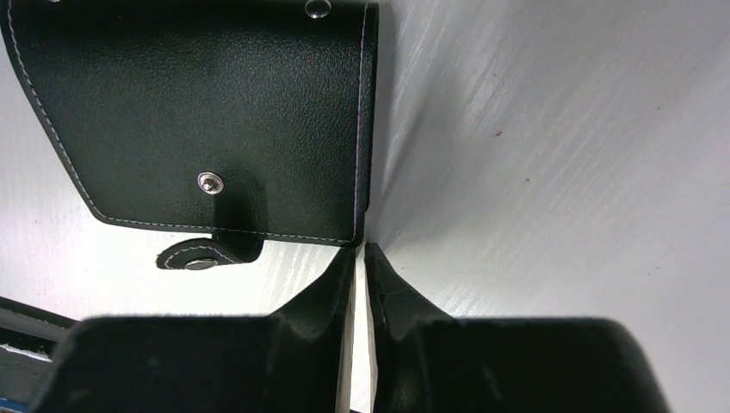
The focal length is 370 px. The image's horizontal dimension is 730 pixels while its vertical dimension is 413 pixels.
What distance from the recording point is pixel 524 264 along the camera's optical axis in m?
0.148

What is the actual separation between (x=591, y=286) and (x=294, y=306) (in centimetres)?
12.8

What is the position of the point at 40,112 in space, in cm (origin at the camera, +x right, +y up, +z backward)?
(-9.8, 2.9, -11.3)

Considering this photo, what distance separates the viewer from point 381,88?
0.390ft

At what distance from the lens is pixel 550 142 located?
123 mm

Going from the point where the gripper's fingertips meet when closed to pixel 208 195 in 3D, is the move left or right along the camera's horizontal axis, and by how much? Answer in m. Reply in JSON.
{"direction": "left", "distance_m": 0.051}

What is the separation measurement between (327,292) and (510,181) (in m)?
0.078

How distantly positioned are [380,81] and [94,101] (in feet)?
0.281

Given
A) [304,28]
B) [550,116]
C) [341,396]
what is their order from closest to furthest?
[341,396], [304,28], [550,116]

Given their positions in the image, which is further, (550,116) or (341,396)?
(550,116)

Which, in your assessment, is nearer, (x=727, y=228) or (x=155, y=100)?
(x=155, y=100)

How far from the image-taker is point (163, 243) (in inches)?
6.33

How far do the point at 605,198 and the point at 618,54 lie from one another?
4.9cm

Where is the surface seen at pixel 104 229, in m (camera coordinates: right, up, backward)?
(-0.112, -0.009, -0.160)

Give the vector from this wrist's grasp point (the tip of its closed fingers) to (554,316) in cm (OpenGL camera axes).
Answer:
(8.5, -3.0, -1.1)

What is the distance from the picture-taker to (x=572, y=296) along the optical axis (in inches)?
6.07

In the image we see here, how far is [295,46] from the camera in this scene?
3.85 inches

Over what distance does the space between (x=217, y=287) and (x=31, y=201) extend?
0.277 ft

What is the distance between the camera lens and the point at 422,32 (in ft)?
0.359

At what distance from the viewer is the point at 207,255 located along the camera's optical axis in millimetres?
124

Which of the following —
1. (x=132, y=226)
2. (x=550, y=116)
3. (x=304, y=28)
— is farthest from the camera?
(x=132, y=226)

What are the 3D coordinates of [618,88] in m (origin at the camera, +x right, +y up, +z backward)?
(0.078, 0.036, -0.112)

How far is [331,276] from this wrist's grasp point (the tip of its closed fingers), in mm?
46

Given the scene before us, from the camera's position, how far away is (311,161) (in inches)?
4.64

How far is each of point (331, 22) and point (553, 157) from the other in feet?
0.276

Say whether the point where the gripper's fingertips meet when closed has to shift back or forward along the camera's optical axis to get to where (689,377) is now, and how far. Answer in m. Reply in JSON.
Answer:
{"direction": "forward", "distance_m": 0.022}
